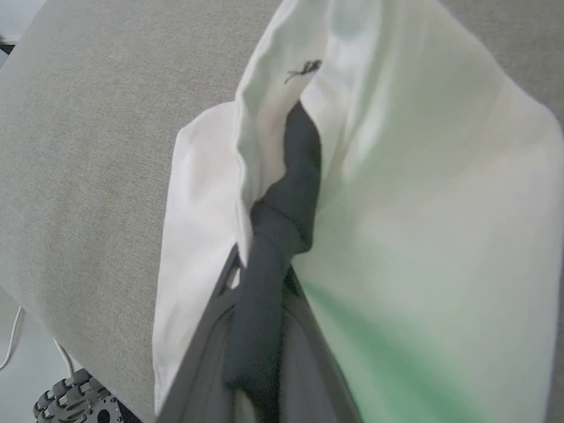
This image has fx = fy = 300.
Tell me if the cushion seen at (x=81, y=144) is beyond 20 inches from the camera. no
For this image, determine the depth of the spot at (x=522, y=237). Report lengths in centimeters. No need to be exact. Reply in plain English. The camera sees the spot at (x=522, y=237) at a depth of 14 centimeters.
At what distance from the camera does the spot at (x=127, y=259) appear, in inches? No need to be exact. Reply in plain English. The spot at (x=127, y=259) sits 8 inches from the camera.
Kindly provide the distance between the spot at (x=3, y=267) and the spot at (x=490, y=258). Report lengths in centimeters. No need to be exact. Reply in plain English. The actual distance between the spot at (x=3, y=267) and the spot at (x=490, y=258) is close to 40 centimeters.
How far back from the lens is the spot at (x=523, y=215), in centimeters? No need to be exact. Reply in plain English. Measured from the camera, the spot at (x=523, y=215) is 15 centimeters away.
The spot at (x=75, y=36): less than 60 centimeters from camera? yes
